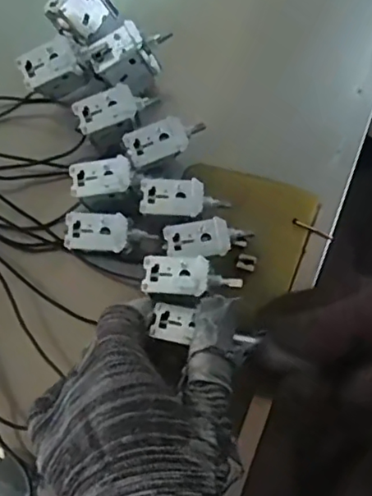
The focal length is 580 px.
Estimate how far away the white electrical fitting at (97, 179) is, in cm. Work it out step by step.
Edges: (68, 174), (134, 174)
Actual size: about 4.2 cm
Size in pixels = 134 - 68 = 66 px
Depth = focal length * actual size / size in pixels = 580 * 4.2 / 66 = 36.9 cm
